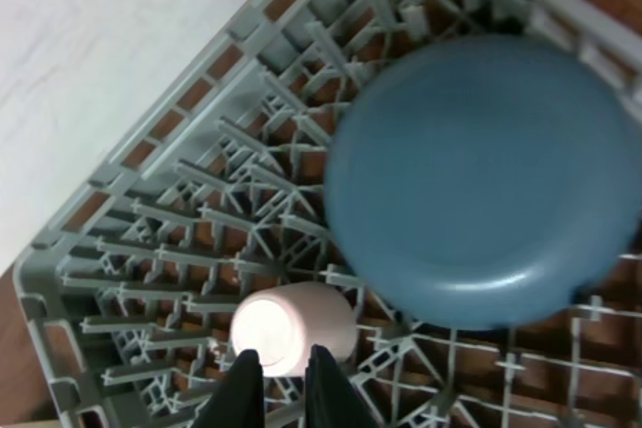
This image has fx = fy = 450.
Question: Tell me which way, left or right, the TCP should go for the white cup located at 293,318.
Answer: right

Question: For this image, determine the depth of the white cup located at 293,318.
Answer: around 29.3 centimeters

